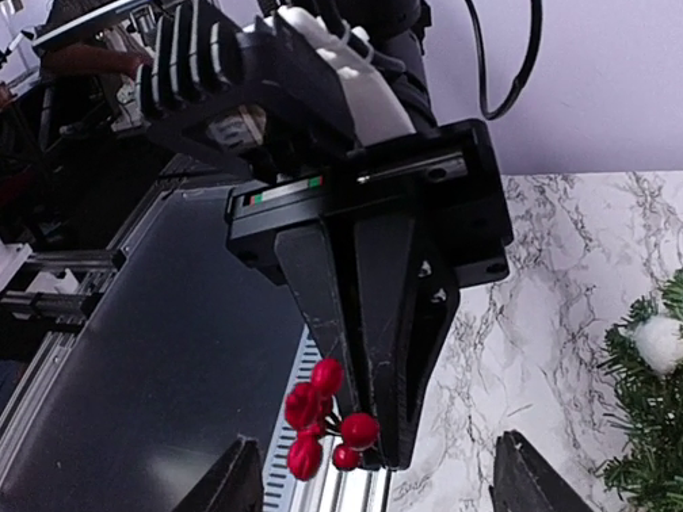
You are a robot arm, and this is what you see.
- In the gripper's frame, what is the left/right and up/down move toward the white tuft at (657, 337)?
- 161 mm to the right, 70 mm down.
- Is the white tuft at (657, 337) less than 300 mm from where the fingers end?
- Yes.
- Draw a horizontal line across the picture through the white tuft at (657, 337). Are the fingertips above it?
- No.
